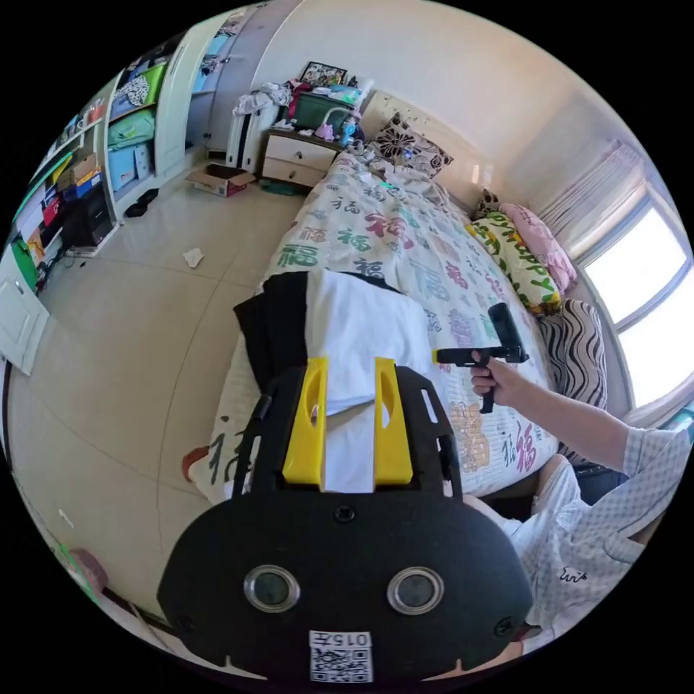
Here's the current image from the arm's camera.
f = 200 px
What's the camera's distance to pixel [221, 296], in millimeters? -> 712 millimeters.
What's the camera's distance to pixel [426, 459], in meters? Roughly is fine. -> 0.06 meters.
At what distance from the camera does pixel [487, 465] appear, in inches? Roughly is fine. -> 15 inches.
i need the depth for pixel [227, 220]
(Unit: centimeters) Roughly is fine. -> 89 centimeters.
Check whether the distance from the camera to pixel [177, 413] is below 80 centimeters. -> Yes.
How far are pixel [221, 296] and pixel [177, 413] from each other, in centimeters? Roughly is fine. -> 48 centimeters.
